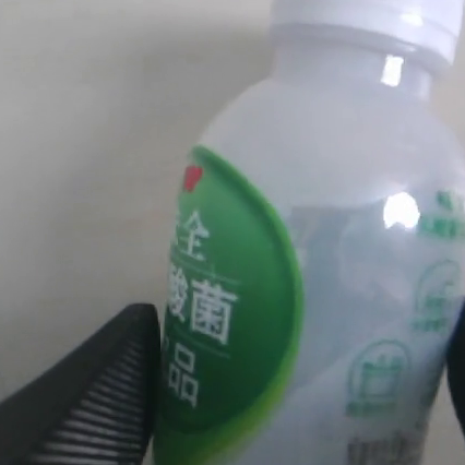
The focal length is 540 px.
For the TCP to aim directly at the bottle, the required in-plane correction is 0.3 centimeters to the right and 3.8 centimeters up.
